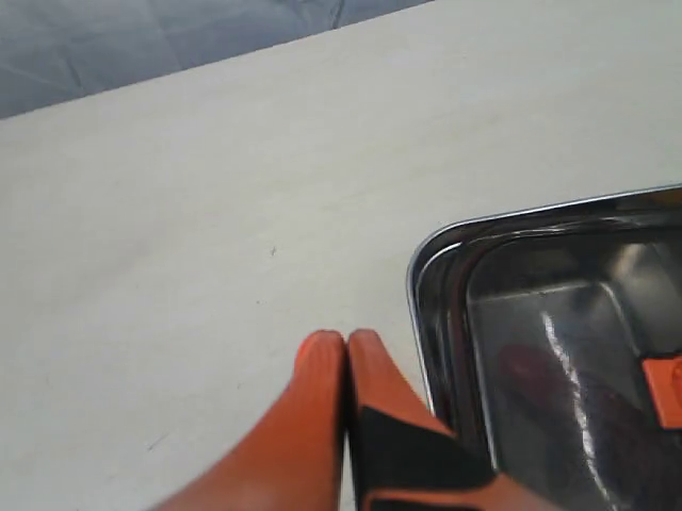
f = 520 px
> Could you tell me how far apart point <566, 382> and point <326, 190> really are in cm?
19.9 cm
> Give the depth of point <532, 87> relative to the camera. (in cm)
41.3 cm
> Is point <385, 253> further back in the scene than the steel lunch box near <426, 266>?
yes
